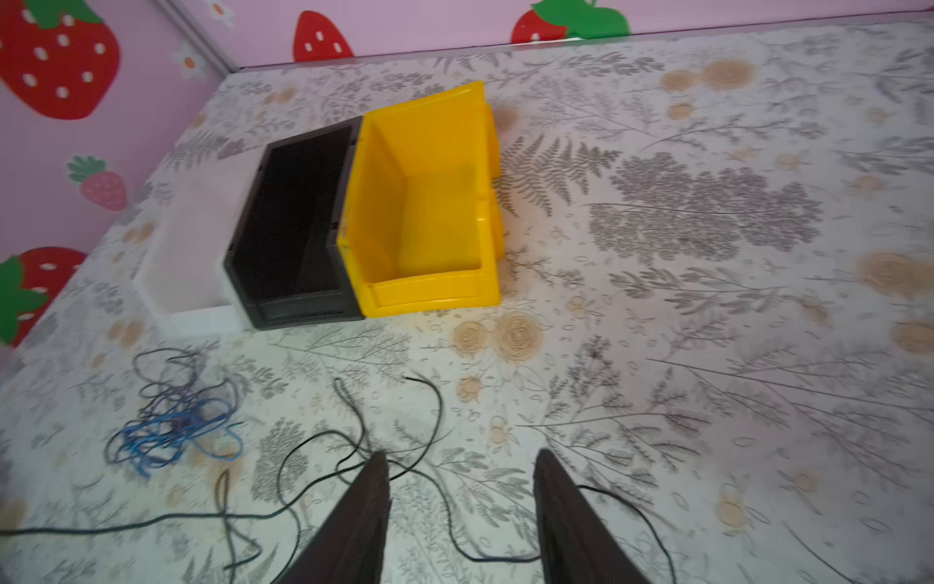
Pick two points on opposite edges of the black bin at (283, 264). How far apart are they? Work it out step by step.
Physical size ~ 18.3 cm
Edges: (292, 137), (293, 325)
Size in pixels = sqrt((293 - 292)**2 + (325 - 137)**2) = 188 px
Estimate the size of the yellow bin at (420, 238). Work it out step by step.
Physical size ~ 18.3 cm
Edges: (408, 102), (429, 309)
Size in pixels = sqrt((429 - 408)**2 + (309 - 102)**2) = 208 px
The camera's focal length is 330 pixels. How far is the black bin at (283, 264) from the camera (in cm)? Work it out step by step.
Distance from the camera = focal length * physical size / size in pixels = 330 * 18.3 / 188 = 32.1 cm
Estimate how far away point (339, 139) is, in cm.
33.6
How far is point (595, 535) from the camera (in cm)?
6.4
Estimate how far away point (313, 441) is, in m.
0.283
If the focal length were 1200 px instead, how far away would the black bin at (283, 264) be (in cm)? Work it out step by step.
Distance from the camera = focal length * physical size / size in pixels = 1200 * 18.3 / 188 = 116.8 cm
